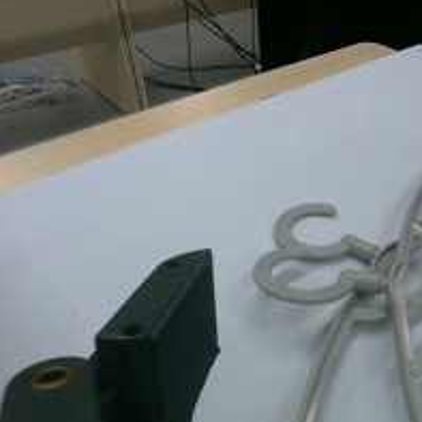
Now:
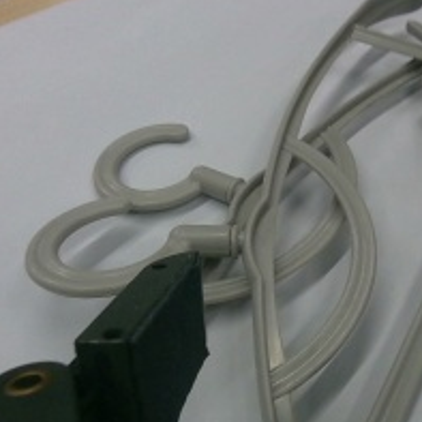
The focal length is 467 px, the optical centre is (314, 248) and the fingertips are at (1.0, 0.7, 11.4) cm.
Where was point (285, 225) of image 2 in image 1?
[406, 279]
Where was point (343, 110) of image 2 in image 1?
out of view
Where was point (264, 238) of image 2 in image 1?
[399, 283]
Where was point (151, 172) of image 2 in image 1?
[312, 234]
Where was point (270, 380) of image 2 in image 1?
[409, 366]
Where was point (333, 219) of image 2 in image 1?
out of view
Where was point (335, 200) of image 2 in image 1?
out of view
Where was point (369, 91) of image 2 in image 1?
out of view
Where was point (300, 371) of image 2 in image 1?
out of view
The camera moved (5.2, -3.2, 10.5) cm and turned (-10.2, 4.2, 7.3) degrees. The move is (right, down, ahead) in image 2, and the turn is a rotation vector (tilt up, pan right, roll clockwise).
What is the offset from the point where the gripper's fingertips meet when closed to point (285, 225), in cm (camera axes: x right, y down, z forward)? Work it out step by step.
Same point in image 1: (406, 279)
Lens distortion: small
With the camera's turn undone = (406, 279) rotated by (10.2, -4.2, -7.3) degrees = (369, 186)
Shift in x = 369 - 285 = 84 px
Pixels from centre = 369 - 314 = 55 px
Depth = (focal length * move right - pixels from centre * move ahead) / shift = (467 * 5.2 - 55 * 10.5) / 84 = (2428.4 - 577.5) / 84 = 1850.9 / 84 = 22.0 cm
Right of the camera = (x - centre x) * depth / focal length = (285 - 314) * 22.0 / 467 = -1.4 cm
Down from the camera = (y - centre y) * depth / focal length = (225 - 248) * 22.0 / 467 = -1.1 cm
Offset = (right, down, depth) - fingertips = (-1.4, -1.1, 22.0) - (1.0, 0.7, 11.4) = (-2.4, -1.8, 10.6) cm
Between the fingers? no
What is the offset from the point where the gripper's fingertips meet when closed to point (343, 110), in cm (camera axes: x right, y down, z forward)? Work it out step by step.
Same point in image 1: out of view, so can't triangulate
Estimated depth ~ 25.7 cm
Right of the camera = (x - centre x) * depth / focal length = (343 - 314) * 25.7 / 467 = 1.6 cm
Down from the camera = (y - centre y) * depth / focal length = (110 - 248) * 25.7 / 467 = -7.6 cm
Offset = (right, down, depth) - fingertips = (1.6, -7.6, 25.7) - (1.0, 0.7, 11.4) = (0.6, -8.3, 14.3) cm
Between the fingers? no
